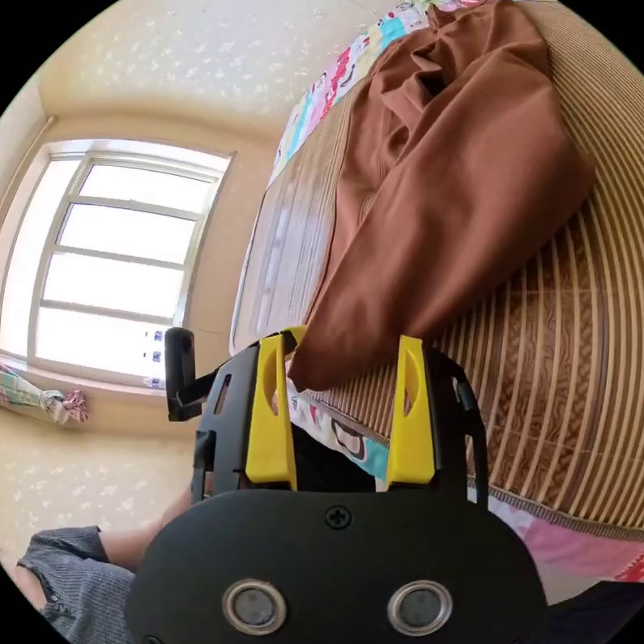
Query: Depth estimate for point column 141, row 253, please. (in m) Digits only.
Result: 1.21
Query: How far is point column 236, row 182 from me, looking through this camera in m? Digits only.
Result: 1.28
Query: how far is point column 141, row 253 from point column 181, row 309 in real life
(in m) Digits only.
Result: 0.51
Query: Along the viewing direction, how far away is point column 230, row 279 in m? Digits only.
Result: 1.32
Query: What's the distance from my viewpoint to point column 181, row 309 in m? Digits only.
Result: 1.25
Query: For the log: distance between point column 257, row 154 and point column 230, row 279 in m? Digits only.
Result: 0.89
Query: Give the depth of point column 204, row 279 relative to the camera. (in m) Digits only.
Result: 1.27
